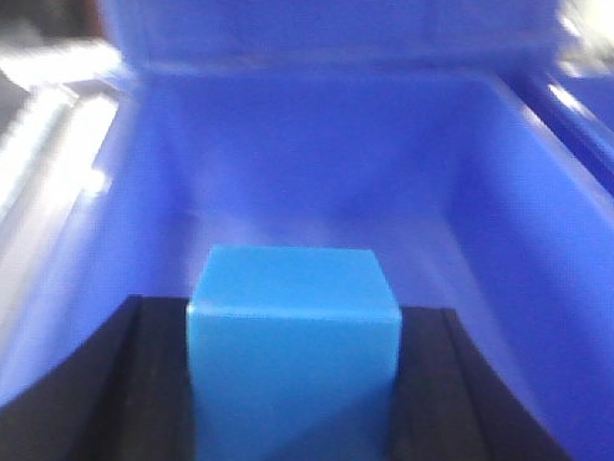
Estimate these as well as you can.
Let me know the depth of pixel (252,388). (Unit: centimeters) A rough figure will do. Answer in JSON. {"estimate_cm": 10}
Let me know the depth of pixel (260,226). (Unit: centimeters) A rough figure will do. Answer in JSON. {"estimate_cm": 65}
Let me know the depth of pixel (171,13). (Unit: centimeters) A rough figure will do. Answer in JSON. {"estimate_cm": 57}
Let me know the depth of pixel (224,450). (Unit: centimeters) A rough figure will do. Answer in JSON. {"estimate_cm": 11}
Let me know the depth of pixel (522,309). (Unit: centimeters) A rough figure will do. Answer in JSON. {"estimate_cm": 51}
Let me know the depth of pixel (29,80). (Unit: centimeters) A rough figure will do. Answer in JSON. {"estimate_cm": 82}
